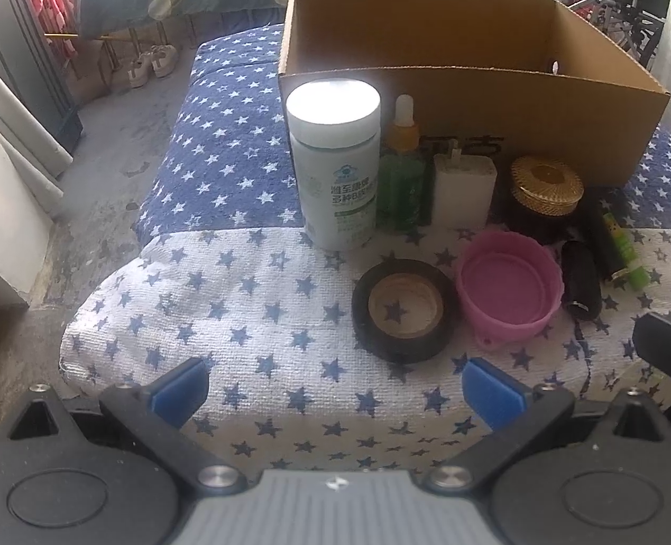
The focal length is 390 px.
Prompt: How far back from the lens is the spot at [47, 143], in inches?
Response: 37.1

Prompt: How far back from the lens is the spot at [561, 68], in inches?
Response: 14.8

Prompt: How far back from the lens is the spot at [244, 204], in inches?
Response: 12.5

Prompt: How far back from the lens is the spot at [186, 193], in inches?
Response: 13.3

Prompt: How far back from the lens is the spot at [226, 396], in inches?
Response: 9.0

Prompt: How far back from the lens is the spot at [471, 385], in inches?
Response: 5.2

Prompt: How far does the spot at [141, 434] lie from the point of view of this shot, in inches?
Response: 2.8

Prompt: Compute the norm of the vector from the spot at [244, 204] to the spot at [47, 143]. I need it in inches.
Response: 42.9

